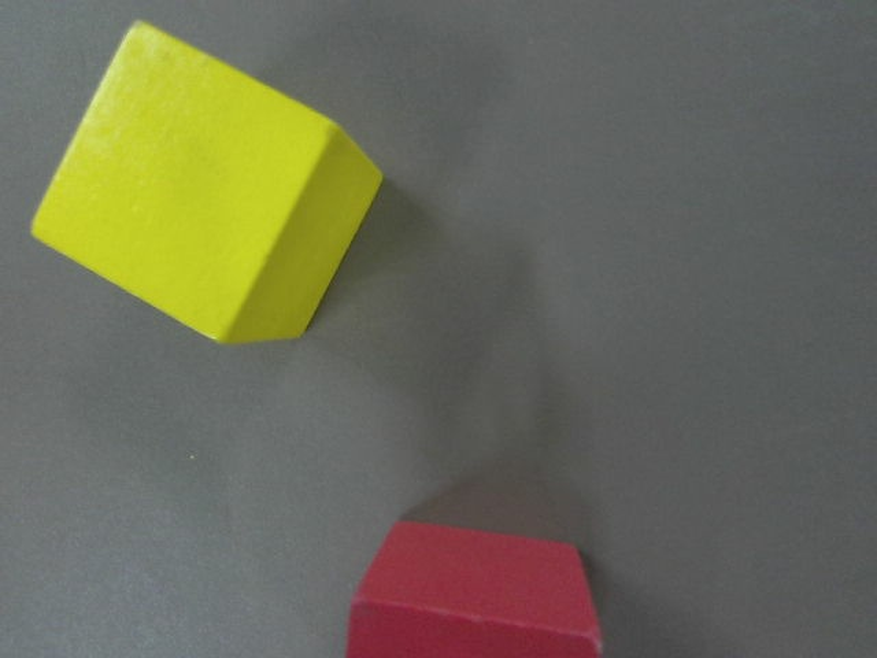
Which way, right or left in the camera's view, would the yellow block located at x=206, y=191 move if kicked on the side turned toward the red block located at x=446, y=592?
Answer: left
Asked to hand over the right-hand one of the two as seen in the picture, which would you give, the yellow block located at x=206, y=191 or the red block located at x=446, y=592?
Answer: the red block
